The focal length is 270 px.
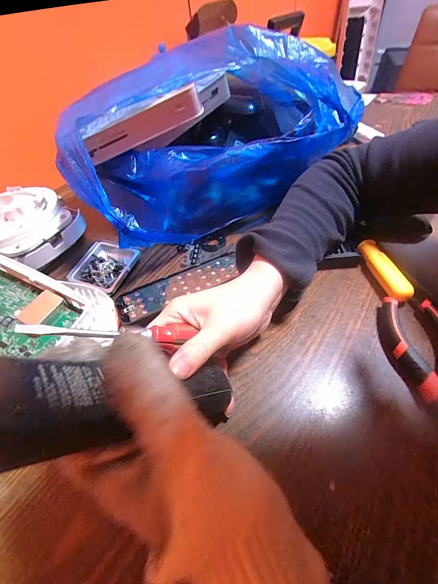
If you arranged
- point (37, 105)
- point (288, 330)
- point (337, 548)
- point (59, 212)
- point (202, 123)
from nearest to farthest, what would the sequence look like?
1. point (337, 548)
2. point (288, 330)
3. point (59, 212)
4. point (202, 123)
5. point (37, 105)

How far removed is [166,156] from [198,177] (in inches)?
1.77

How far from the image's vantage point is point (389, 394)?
0.21 metres

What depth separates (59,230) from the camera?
333 mm

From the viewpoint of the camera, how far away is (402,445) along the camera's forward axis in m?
0.19

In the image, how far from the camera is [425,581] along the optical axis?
0.475ft

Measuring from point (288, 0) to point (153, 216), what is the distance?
99.7cm

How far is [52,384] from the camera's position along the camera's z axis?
0.11 metres

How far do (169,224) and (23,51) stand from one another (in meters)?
0.26

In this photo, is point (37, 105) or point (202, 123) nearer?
point (202, 123)

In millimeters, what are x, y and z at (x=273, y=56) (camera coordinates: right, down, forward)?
(67, -292, 331)

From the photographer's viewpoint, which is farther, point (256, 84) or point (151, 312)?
point (256, 84)

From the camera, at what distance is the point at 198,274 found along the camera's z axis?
30.2 centimetres

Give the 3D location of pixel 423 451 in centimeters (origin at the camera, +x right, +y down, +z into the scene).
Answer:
(14.3, 11.2, 18.7)

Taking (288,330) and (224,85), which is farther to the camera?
(224,85)

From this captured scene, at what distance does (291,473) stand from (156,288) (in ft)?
0.67

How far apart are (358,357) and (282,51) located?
0.37 meters

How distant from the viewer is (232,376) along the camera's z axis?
23.3cm

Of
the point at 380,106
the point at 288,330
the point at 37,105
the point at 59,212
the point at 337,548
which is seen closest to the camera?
the point at 337,548

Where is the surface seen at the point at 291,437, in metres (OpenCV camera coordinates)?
(0.054, 0.108, 0.199)

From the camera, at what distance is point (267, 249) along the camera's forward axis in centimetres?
23.2

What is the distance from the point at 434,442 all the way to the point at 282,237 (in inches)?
7.43

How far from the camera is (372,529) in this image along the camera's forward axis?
16.1 cm
